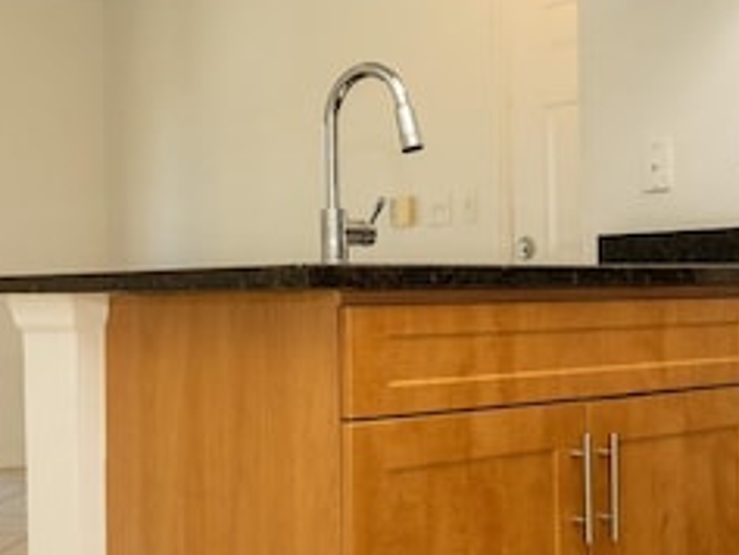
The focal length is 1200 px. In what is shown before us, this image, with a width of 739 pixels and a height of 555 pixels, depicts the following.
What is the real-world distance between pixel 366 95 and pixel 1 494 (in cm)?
235

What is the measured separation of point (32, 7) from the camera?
6.13 m

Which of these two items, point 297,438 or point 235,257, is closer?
point 297,438

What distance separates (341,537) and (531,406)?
1.10 ft

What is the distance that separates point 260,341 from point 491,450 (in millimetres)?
320

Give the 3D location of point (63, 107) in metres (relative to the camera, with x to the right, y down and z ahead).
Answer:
(-1.61, -0.89, 6.24)

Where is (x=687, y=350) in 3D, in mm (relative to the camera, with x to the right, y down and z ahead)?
(469, 108, 1792)

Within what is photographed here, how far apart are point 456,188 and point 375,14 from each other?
32.4 inches

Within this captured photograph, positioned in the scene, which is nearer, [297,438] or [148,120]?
[297,438]

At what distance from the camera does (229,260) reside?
5.38 m

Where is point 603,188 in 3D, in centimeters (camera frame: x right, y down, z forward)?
(57, -22, 296)

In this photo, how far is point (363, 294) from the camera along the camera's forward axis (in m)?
1.38

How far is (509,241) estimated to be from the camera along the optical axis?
4113 mm

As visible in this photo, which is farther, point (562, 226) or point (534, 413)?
point (562, 226)

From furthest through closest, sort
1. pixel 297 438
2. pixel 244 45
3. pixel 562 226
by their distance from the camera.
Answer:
pixel 244 45, pixel 562 226, pixel 297 438

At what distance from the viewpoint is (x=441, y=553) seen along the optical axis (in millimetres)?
1454

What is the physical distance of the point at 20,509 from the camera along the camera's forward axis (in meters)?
4.74

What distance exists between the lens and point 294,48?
5.04 m

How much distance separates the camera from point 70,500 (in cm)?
179

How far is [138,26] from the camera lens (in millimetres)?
6103

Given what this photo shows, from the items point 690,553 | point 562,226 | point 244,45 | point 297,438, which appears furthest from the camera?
point 244,45

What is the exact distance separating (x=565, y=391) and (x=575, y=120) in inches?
95.4

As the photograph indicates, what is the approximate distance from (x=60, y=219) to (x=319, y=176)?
1.98m
